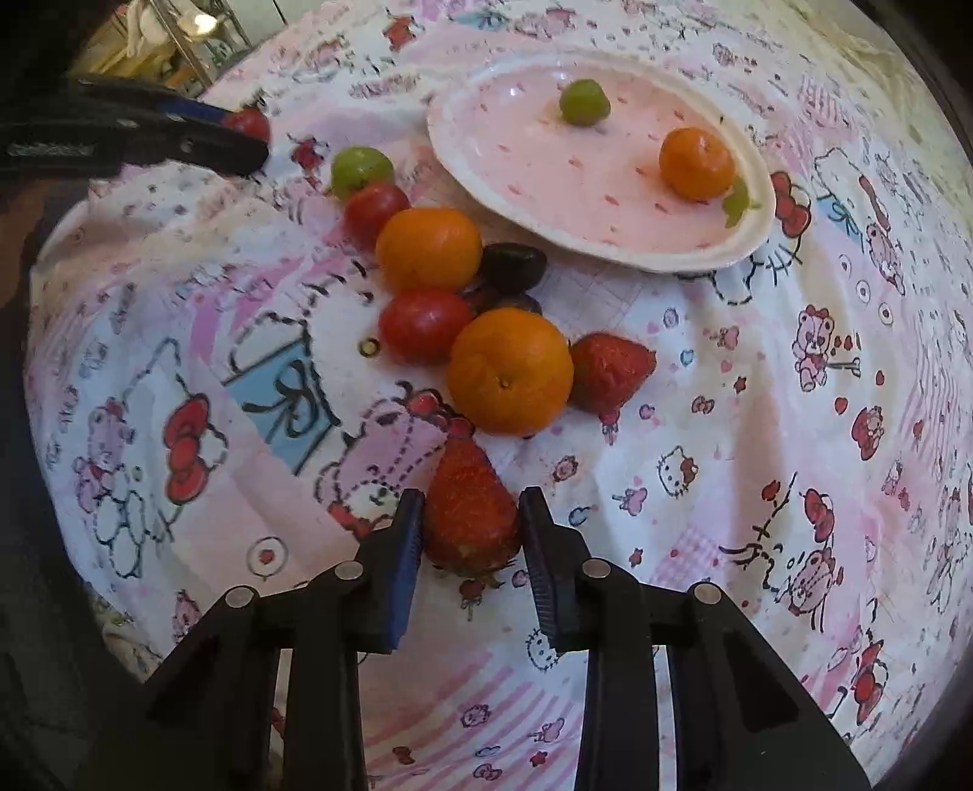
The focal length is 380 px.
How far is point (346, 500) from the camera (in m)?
0.124
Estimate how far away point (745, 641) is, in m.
0.045
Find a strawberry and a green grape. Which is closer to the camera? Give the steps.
Strawberry: pixel (469, 512), depth: about 10.1 cm
Green grape: pixel (360, 171), depth: about 15.0 cm
Comparison: 10.1 < 15.0
Closer to the camera: strawberry
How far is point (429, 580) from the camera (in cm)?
11.5
